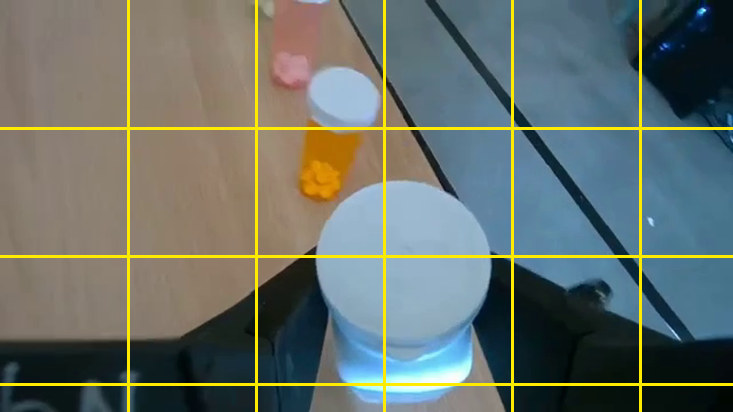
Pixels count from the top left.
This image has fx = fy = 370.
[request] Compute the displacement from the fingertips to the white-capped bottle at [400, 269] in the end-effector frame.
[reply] Left by 0.003 m, up by 0.015 m and back by 0.026 m.
